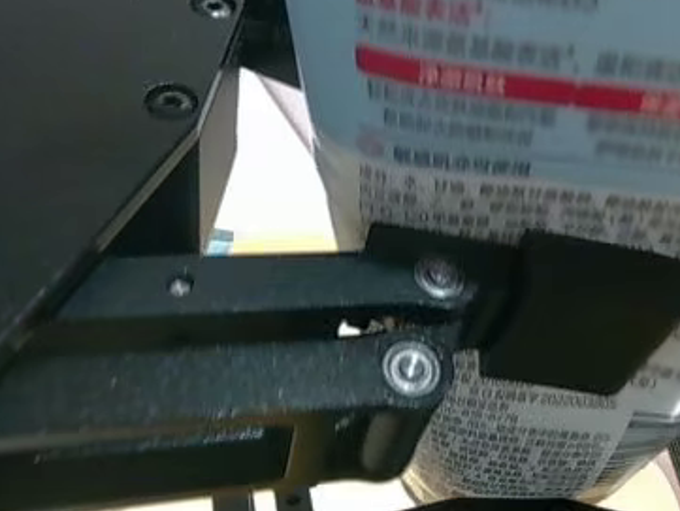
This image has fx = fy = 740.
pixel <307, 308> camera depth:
7.4 cm
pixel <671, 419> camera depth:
9.6 cm
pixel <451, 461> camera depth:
11.6 cm
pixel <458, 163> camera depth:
7.0 cm
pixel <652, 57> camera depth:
5.5 cm
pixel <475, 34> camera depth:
5.8 cm
